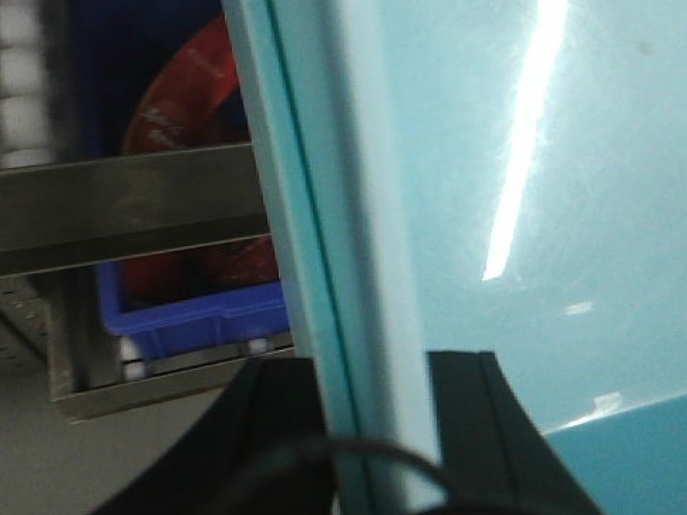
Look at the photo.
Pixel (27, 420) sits 114.3 cm from the camera.
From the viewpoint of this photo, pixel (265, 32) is 9.2 cm away.
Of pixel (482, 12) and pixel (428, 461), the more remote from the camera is pixel (482, 12).
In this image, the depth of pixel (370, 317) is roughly 7.9 cm.
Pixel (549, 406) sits 19.3 cm from the camera.
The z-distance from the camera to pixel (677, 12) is 18.6 cm.
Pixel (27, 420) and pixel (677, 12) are 116.5 cm apart.
